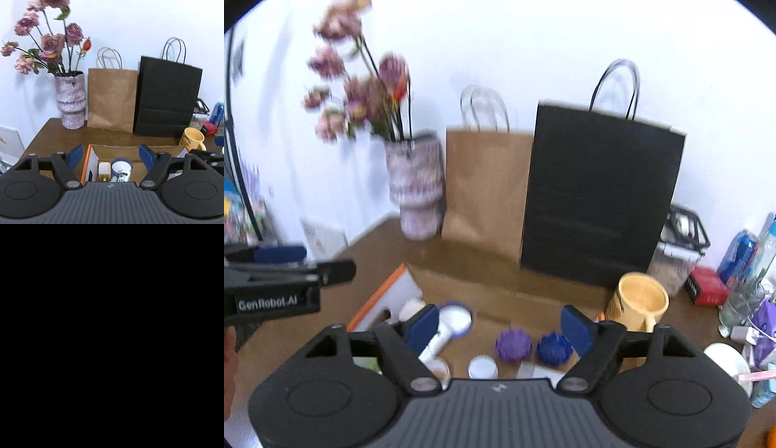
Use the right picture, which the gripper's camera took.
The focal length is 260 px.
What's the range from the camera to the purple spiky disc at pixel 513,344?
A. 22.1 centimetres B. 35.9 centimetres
B.
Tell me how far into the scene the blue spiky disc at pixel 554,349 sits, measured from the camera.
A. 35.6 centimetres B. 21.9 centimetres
A.
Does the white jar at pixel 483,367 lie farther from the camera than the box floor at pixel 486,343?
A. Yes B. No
B.
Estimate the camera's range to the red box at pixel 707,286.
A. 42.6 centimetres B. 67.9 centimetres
A.
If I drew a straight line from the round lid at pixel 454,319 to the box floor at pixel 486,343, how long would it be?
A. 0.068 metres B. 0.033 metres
A.
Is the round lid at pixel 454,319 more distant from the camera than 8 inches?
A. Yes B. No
A.
